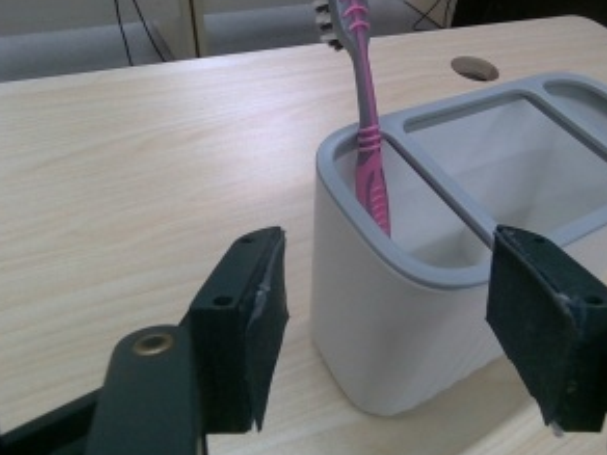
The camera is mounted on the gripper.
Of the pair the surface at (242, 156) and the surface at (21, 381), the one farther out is the surface at (242, 156).
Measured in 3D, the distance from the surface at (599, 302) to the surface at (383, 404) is 141 mm.
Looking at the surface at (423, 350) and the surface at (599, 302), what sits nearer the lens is the surface at (599, 302).
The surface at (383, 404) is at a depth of 190 mm.
